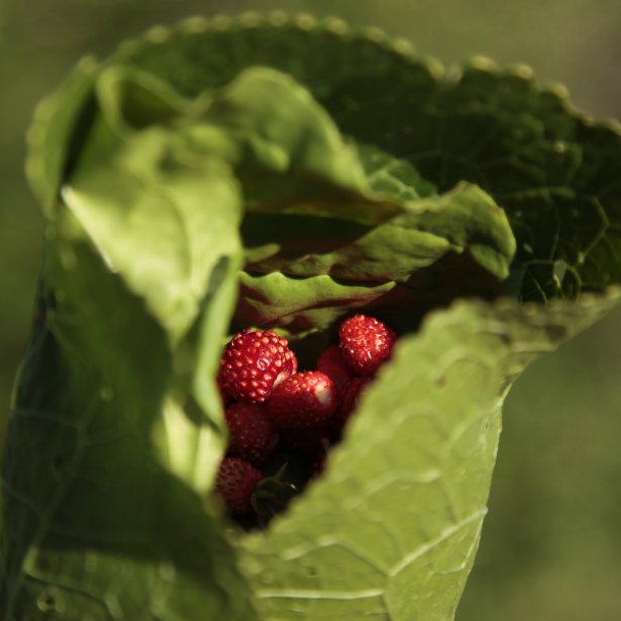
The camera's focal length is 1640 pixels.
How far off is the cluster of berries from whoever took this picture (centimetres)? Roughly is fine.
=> about 23 centimeters
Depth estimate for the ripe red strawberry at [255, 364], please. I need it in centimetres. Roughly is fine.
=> about 23 centimeters
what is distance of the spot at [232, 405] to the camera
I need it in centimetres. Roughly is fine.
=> about 24 centimeters
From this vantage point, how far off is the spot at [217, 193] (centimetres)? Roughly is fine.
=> about 20 centimeters
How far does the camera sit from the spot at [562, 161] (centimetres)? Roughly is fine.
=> about 22 centimeters
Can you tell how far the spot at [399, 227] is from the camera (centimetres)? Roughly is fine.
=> about 21 centimeters
